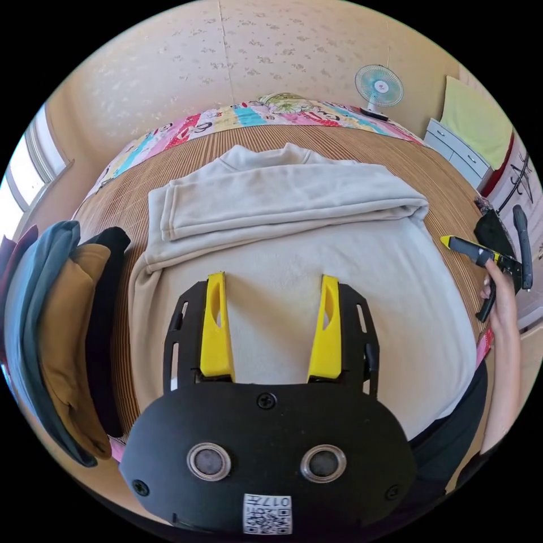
**Question:** What's the extra depth of the surface at (188, 162) beyond the surface at (262, 328) in millimetres? Roughly is fine.
**Answer:** 216 mm, approximately.

**Question:** What's the distance from my viewpoint to the surface at (153, 303) in millimetres? Roughly is fine.
**Answer:** 195 mm or so.

**Question:** Kindly provide the distance between the surface at (284, 155) and the surface at (344, 154). In millimetres, please. Roughly is fine.
**Answer:** About 232 mm, straight-line.

**Question:** Please tell me the depth of the surface at (388, 256) as seen from the camera. In millimetres, please. Roughly is fine.
**Answer:** Its depth is about 219 mm.

**Question:** How distant is the surface at (188, 162) from the surface at (153, 303) in millimetres? Roughly is fine.
**Answer:** ~473 mm

